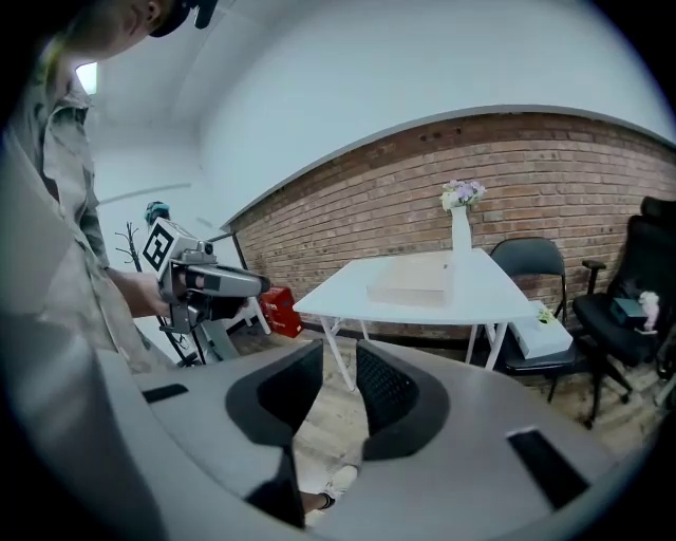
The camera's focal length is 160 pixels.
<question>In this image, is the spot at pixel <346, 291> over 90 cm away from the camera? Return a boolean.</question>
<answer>False</answer>
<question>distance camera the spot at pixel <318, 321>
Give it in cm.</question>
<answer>163.4 cm.</answer>
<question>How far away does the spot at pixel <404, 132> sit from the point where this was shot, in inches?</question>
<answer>27.8 in.</answer>
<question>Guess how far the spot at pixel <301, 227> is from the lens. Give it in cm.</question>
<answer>131.0 cm.</answer>
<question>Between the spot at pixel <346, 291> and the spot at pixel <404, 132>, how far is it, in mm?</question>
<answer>914 mm.</answer>
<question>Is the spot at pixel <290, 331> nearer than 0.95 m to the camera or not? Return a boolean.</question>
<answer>False</answer>
